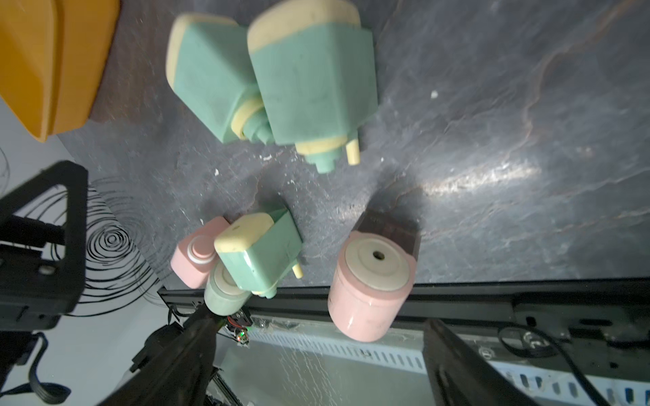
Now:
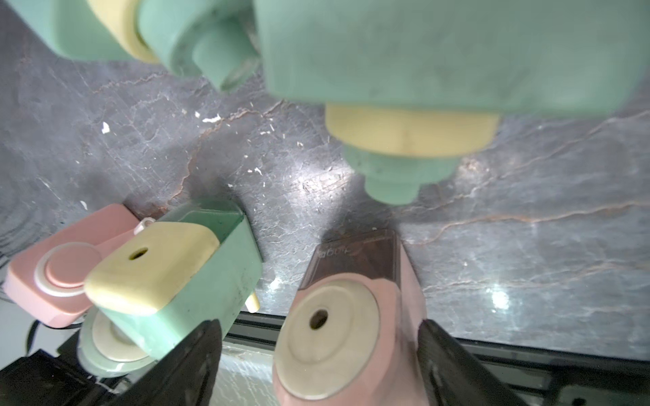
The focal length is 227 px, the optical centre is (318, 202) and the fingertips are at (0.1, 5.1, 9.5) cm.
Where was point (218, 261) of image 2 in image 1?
[273, 232]
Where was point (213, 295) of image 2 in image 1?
[271, 250]
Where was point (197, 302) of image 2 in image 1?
[263, 251]
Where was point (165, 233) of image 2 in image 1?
[247, 218]
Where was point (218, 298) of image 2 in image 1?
[274, 253]
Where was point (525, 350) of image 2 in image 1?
[484, 284]
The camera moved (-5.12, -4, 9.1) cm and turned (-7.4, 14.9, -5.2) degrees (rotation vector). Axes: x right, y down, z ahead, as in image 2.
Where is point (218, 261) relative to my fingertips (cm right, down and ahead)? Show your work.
Same point in image 1: (273, 232)
Lens distortion: small
Corrected for the turn = (273, 232) rotated by (7.4, -14.9, 5.2) degrees = (206, 196)
Disparity in y = 196 - 261 = -65 px
Pixels from centre = 196 - 202 = -6 px
Depth = (focal length · move down - pixels from centre · move ahead) / disparity = (227 · (-4) - (-6) · 9.1) / (-65) = (-908 - (-54.6)) / (-65) = -853.4 / (-65) = 13.1 cm
Right of the camera ≈ -5.8 cm
Down from the camera ≈ 3.2 cm
From the fingertips = (right, down, depth) - fingertips = (-5.8, 3.2, 13.1) - (0.1, 5.1, 9.5) = (-5.9, -1.9, 3.6) cm
If I closed now, would that point be between the fingertips? no
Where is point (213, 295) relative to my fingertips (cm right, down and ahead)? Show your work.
Same point in image 1: (271, 250)
Lens distortion: small
Corrected for the turn = (271, 250) rotated by (7.4, -14.9, 5.2) degrees = (203, 215)
Disparity in y = 215 - 295 = -80 px
Pixels from centre = 215 - 202 = 13 px
Depth = (focal length · move down - pixels from centre · move ahead) / disparity = (227 · (-4) - 13 · 9.1) / (-80) = (-908 - 118.3) / (-80) = -1026.3 / (-80) = 12.8 cm
Right of the camera ≈ -6.0 cm
Down from the camera ≈ 5.0 cm
From the fingertips = (right, down, depth) - fingertips = (-6.0, 5.0, 12.8) - (0.1, 5.1, 9.5) = (-6.1, -0.1, 3.3) cm
If I closed now, would that point be between the fingertips? no
